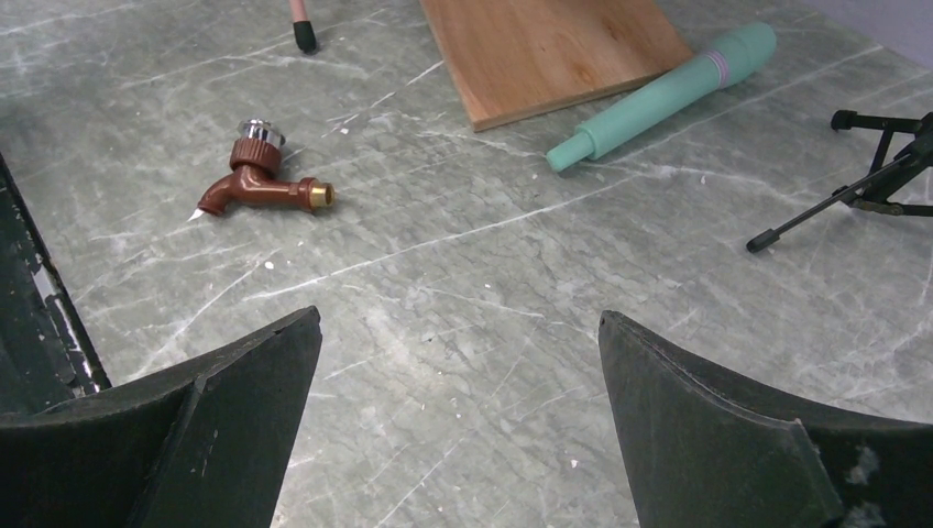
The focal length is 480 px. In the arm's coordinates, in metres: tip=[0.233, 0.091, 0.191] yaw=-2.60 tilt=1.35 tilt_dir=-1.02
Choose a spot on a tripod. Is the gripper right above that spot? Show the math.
Tripod: at (866, 195)
Going straight down, the gripper lands at: (479, 421)
Gap right in the picture ≈ 0.290 m
Gap up in the picture ≈ 0.156 m
Picture right, in the arm's axes = (cos(yaw), sin(yaw)) = (cos(-2.60), sin(-2.60)) = (-0.857, -0.516)
Picture up, in the arm's axes = (-sin(yaw), cos(yaw)) = (0.516, -0.857)
Move = gap right × picture right + gap up × picture up = 0.290 × (-0.857, -0.516) + 0.156 × (0.516, -0.857) = (-0.168, -0.283) m
New position = tip + move = (0.233, 0.091) + (-0.168, -0.283) = (0.065, -0.192) m
Distance to move = √((-0.168)² + (-0.283)²) = 0.329 m
Lined up (within 0.02 m)? 0.329 ≥ 0.02, so no
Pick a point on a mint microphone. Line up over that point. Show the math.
Mint microphone: at (739, 52)
Going straight down, the gripper lands at: (479, 421)
Gap right in the picture ≈ 0.226 m
Gap up in the picture ≈ 0.296 m
Picture right, in the arm's axes = (cos(yaw), sin(yaw)) = (cos(-2.60), sin(-2.60)) = (-0.857, -0.516)
Picture up, in the arm's axes = (-sin(yaw), cos(yaw)) = (0.516, -0.857)
Move = gap right × picture right + gap up × picture up = 0.226 × (-0.857, -0.516) + 0.296 × (0.516, -0.857) = (-0.041, -0.370) m
New position = tip + move = (0.233, 0.091) + (-0.041, -0.370) = (0.192, -0.279) m
Distance to move = √((-0.041)² + (-0.370)²) = 0.372 m
Already lined up (within 0.02 m)? 0.372 ≥ 0.02, so no
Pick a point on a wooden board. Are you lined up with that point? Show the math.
Wooden board: at (542, 55)
Going straight down, the gripper lands at: (479, 421)
Gap right in the picture ≈ 0.061 m
Gap up in the picture ≈ 0.330 m
Picture right, in the arm's axes = (cos(yaw), sin(yaw)) = (cos(-2.60), sin(-2.60)) = (-0.857, -0.516)
Picture up, in the arm's axes = (-sin(yaw), cos(yaw)) = (0.516, -0.857)
Move = gap right × picture right + gap up × picture up = 0.061 × (-0.857, -0.516) + 0.330 × (0.516, -0.857) = (0.118, -0.314) m
New position = tip + move = (0.233, 0.091) + (0.118, -0.314) = (0.351, -0.223) m
Distance to move = √(0.118² + (-0.314)²) = 0.335 m
Lined up (within 0.02 m)? 0.335 ≥ 0.02, so no
